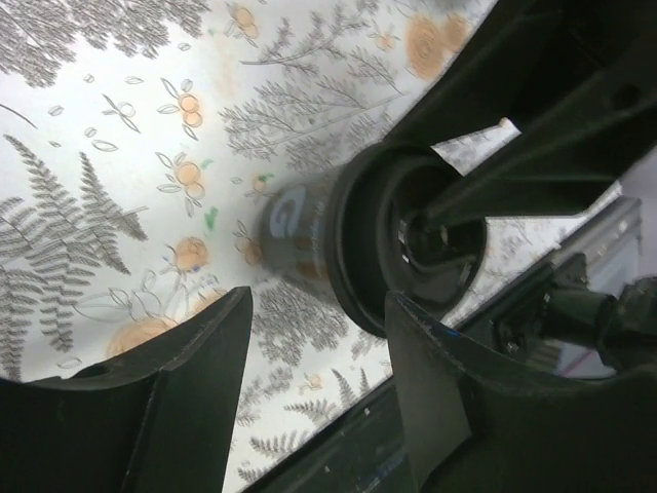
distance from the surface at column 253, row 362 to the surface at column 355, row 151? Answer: Roughly 15.7 centimeters.
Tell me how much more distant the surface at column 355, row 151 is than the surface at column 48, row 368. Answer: 9.4 centimeters farther.
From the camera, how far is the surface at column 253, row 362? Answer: 25.2 centimeters.
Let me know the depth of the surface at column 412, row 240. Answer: I'd estimate 17.1 centimeters.
